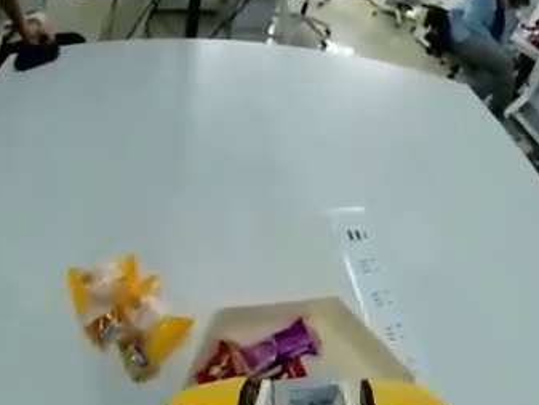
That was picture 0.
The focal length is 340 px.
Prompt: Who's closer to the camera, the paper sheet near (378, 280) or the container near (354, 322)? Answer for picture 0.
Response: container

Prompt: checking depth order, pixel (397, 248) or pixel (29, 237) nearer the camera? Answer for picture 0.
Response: pixel (29, 237)

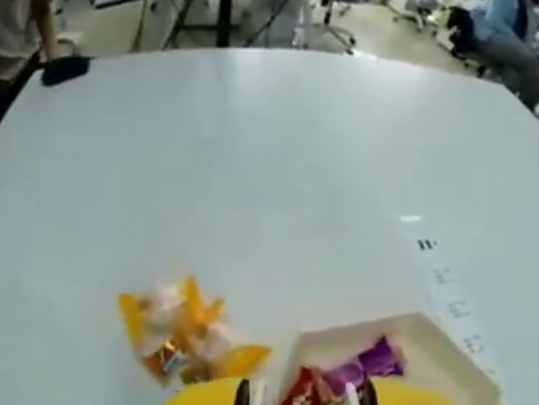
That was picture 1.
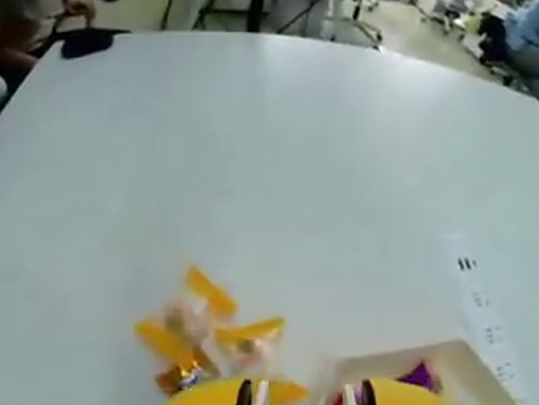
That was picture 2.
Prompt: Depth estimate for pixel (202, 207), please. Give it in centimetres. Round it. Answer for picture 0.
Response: 38

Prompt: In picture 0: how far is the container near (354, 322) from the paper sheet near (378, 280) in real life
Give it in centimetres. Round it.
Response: 8

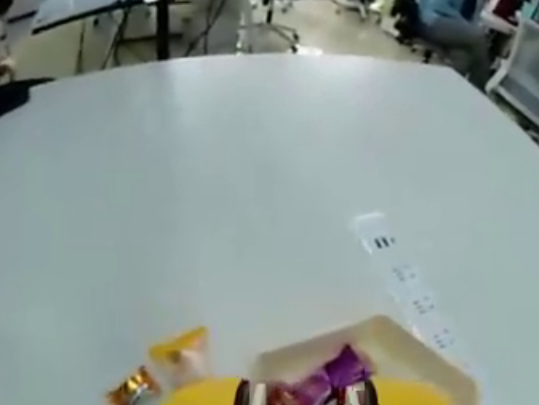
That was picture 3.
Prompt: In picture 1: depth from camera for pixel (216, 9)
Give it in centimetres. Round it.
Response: 283

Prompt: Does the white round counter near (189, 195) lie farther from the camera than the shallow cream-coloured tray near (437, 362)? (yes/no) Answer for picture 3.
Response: Yes.

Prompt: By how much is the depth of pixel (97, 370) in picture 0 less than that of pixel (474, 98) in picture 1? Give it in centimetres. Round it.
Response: 40

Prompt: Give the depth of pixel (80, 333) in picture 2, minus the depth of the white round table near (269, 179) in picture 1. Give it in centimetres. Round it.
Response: -17

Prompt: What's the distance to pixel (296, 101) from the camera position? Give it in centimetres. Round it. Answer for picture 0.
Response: 55

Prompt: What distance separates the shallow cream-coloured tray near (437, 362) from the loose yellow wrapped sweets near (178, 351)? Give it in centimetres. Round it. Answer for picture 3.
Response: 22

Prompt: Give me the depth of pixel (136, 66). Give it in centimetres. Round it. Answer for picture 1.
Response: 56

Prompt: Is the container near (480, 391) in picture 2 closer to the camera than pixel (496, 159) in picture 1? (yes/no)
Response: Yes.

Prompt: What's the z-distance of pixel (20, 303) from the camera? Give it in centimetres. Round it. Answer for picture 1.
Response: 26

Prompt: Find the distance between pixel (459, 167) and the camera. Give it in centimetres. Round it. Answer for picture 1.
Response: 46

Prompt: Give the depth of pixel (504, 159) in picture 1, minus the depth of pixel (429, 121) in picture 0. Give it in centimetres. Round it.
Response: -12

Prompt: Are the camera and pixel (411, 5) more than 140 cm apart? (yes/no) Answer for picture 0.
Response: Yes.

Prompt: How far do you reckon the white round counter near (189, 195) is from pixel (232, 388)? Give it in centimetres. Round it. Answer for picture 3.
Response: 30

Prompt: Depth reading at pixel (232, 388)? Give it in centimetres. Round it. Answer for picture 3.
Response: 9

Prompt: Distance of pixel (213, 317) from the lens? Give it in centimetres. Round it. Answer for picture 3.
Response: 28

